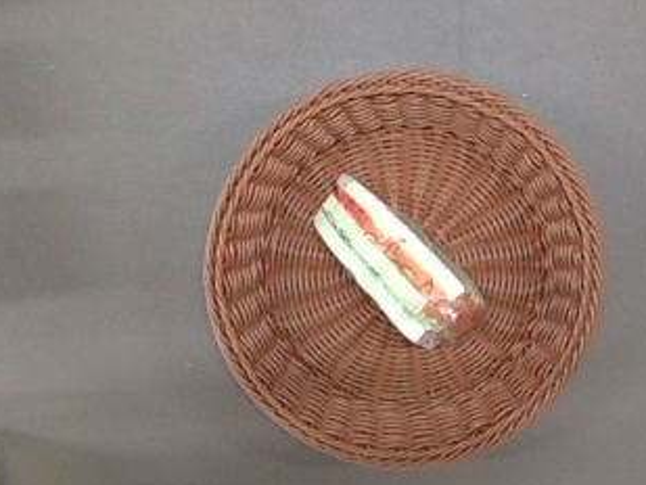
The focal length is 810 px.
1. I'd like the distance from the camera to point [306, 483]. Tell me briefly.
25 inches.
2. How far from the camera would you say point [78, 90] is? Tell me briefly.
Roughly 25 inches.
3. Please report the distance between the lens and point [590, 120]. Tell me briefly.
Its depth is about 24 inches.
